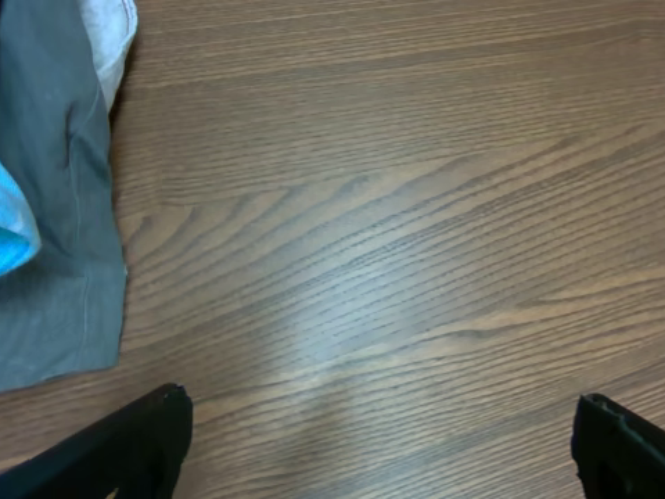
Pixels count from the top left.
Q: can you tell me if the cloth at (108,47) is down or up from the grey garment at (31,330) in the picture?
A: Up
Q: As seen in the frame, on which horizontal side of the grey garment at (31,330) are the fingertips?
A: Right
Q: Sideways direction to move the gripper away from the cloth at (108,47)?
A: Right
